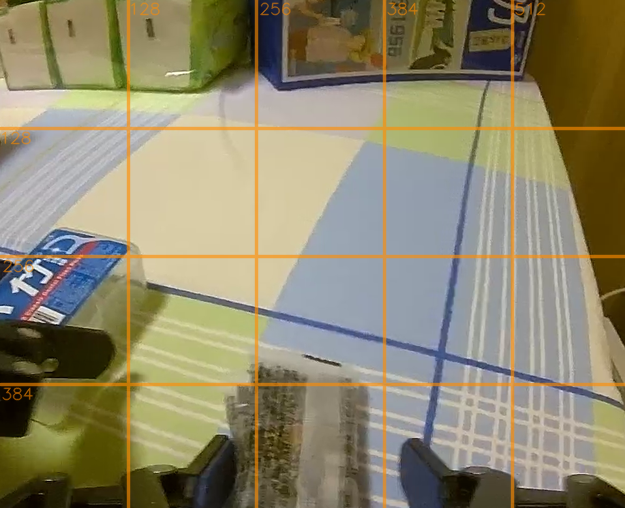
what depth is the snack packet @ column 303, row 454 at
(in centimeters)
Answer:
It's about 12.8 cm away.
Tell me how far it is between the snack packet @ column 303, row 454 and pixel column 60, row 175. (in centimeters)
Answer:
Close to 27.0 cm.
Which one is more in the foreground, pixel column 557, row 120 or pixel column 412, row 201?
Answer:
Pixel column 412, row 201 is nearer the lens.
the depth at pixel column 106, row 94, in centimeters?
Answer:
Somewhere near 40.9 cm.
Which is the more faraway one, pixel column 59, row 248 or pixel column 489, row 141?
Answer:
I'd go with pixel column 489, row 141.
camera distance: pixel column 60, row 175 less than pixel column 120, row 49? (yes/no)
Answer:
yes
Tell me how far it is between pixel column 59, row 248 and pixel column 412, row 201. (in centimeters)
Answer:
Best guess: 19.3 cm.
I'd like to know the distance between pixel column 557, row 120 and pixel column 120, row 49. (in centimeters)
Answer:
About 49.9 cm apart.
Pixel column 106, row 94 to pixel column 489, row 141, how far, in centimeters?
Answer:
Roughly 33.4 cm in a straight line.
